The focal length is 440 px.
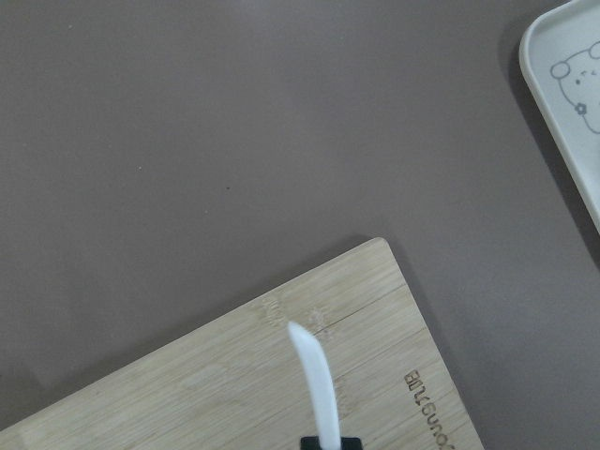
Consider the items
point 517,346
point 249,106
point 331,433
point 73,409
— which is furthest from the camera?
point 517,346

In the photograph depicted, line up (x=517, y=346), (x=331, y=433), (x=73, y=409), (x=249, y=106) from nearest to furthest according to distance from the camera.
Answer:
(x=331, y=433), (x=73, y=409), (x=249, y=106), (x=517, y=346)

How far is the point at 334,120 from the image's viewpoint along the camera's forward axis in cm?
29.3

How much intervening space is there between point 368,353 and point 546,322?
0.144 metres

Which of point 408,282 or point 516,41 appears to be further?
point 516,41

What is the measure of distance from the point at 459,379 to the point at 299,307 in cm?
12.8

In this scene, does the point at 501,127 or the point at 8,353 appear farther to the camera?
the point at 501,127

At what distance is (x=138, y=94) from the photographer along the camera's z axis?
0.267 meters

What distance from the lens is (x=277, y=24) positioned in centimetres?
28.9

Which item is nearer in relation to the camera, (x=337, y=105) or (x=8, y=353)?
(x=8, y=353)

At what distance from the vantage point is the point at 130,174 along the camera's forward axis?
0.264 m

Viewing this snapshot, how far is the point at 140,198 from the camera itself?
0.264 metres

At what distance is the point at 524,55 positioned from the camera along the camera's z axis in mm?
314

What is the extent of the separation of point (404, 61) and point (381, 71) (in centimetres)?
2.0

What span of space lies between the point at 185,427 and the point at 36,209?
151mm

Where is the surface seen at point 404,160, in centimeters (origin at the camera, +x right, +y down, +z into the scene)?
(7.2, -4.6, 30.2)

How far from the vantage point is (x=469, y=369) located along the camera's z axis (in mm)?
301

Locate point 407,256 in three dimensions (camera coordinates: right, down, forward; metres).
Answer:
(0.073, 0.020, 0.298)

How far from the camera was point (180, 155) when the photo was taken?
27.0cm

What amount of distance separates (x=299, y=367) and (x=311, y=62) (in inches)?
7.76

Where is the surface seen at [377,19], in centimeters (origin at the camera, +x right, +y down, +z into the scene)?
(5.4, -14.5, 30.4)

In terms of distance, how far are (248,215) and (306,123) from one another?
0.072 m

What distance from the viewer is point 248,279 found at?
0.274m
